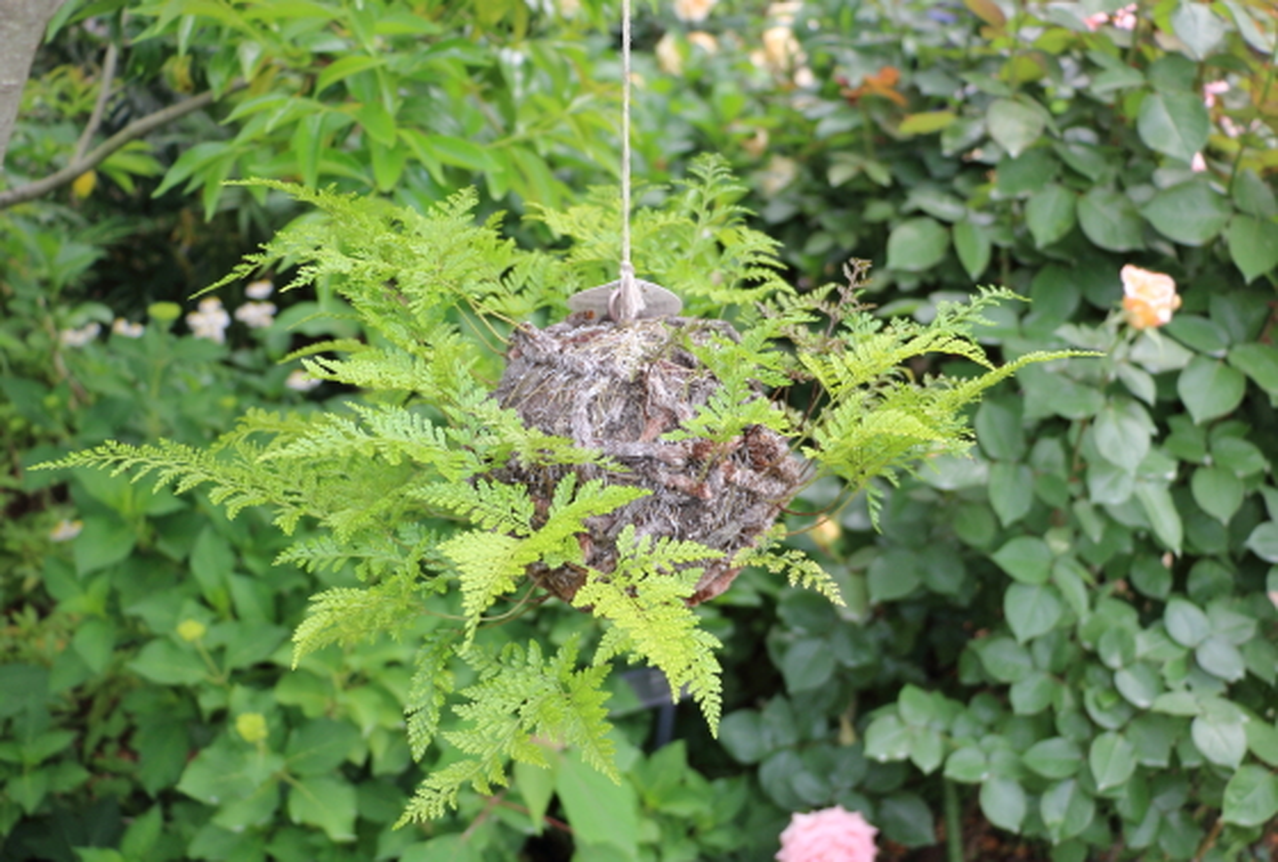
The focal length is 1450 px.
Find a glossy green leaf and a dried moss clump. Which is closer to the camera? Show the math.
Glossy green leaf: at (1190, 213), depth ≈ 122.2 cm
Dried moss clump: at (631, 432), depth ≈ 76.1 cm
Depths: 76.1 < 122.2
Closer: dried moss clump
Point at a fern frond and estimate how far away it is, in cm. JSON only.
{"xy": [199, 473], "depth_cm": 74.3}
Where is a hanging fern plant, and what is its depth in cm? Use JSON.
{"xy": [546, 480], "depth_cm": 74.3}
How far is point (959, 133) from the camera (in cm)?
132.2
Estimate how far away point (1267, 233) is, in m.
1.21
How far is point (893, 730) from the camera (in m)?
1.32
